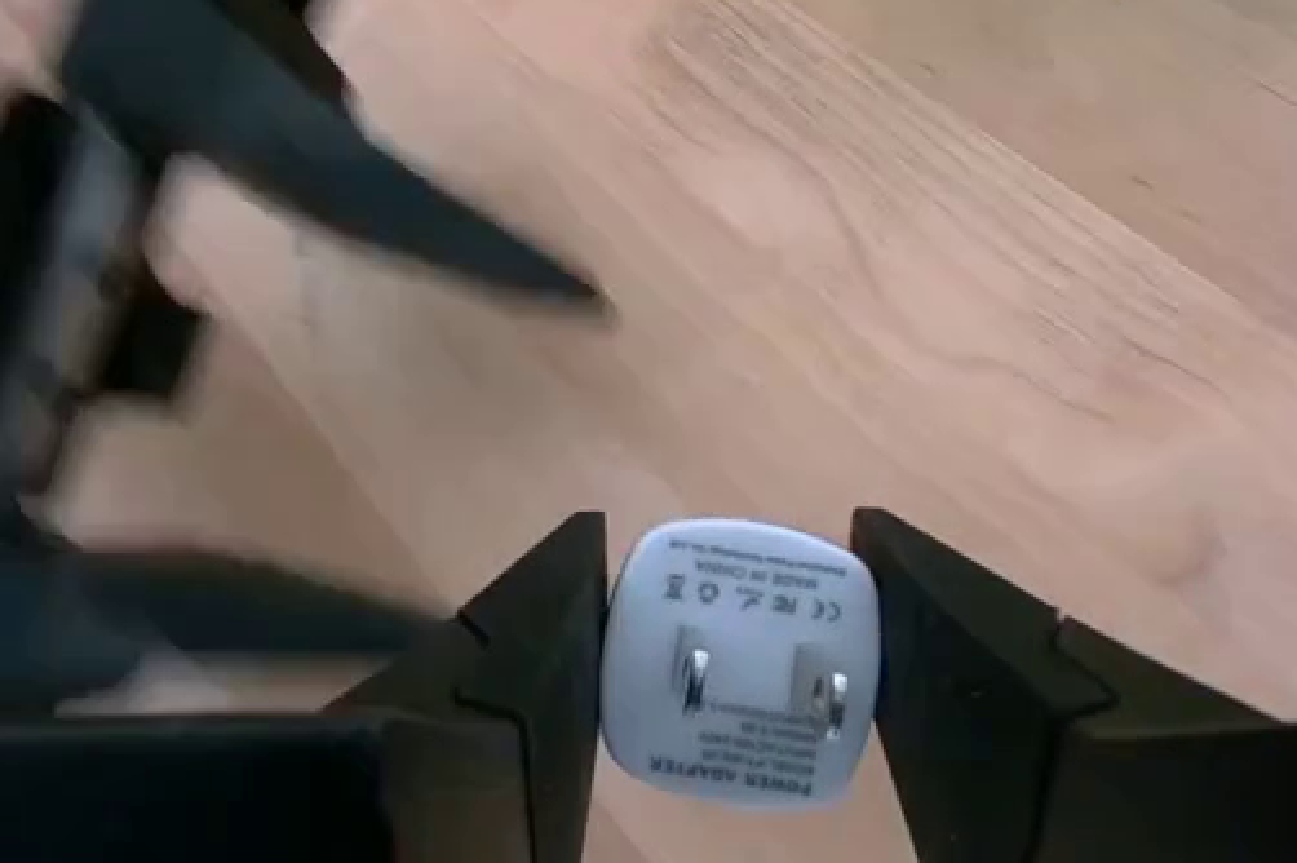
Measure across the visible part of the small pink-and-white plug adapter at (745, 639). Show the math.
Actual span ≈ 3.0 cm
Edge pixels: (722, 801), (762, 522)
Span in pixels = √((762 - 722)² + (801 - 522)²) = 282 px
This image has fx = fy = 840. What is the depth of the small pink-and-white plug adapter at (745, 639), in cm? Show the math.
Distance = focal length · actual span / span in pixels = 840 · 3.0 / 282 = 8.9 cm
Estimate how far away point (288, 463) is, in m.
0.19
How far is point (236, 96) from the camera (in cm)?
11.2
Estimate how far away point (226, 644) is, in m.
0.11
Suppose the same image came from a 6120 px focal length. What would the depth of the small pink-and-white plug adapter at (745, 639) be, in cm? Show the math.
Distance = focal length · actual span / span in pixels = 6120 · 3.0 / 282 = 65.1 cm
